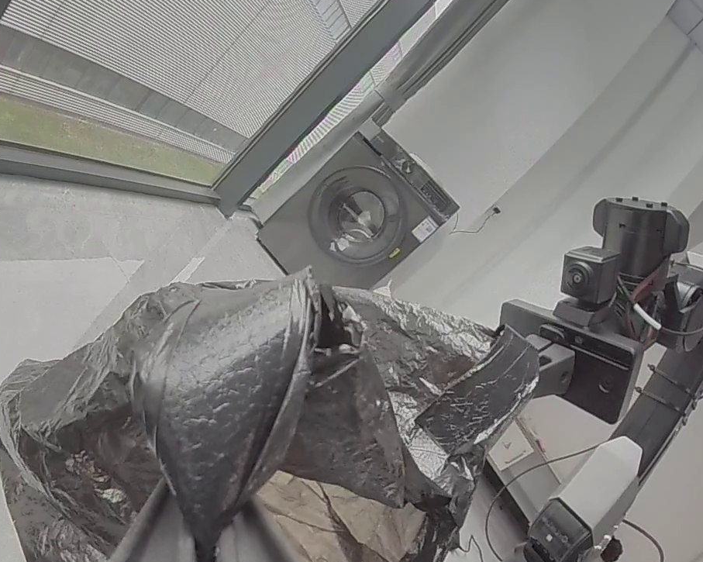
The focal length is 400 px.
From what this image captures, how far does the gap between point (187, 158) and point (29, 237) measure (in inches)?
33.92

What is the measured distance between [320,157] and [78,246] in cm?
127.3

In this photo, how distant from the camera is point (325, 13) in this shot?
136.3 centimetres

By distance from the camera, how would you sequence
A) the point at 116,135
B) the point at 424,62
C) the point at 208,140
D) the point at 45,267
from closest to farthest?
the point at 45,267 < the point at 116,135 < the point at 208,140 < the point at 424,62

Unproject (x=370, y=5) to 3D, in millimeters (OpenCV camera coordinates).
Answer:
(150, -1121, 1512)

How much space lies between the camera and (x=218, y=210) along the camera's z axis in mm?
1836

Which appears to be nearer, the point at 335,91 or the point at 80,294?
the point at 80,294

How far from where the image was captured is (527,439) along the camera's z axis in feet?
7.309

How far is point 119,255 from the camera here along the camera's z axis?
97.5cm

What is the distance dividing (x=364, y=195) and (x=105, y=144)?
110.9cm

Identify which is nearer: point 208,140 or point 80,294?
point 80,294

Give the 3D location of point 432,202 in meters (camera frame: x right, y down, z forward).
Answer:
(0.344, -0.319, 1.739)

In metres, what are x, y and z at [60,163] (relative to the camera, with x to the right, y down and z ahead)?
(-0.811, -0.347, 0.919)

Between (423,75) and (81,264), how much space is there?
174.5 cm

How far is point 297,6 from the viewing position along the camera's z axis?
120.7cm

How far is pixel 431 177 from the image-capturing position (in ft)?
5.637

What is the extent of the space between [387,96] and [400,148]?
0.343m

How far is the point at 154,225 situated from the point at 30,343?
775 millimetres

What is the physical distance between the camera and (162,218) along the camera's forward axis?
133.5 centimetres

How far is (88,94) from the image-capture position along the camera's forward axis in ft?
2.772

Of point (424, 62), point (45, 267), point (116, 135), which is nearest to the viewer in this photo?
point (45, 267)

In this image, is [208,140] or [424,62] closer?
[208,140]

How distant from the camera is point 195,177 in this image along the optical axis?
164.5 cm
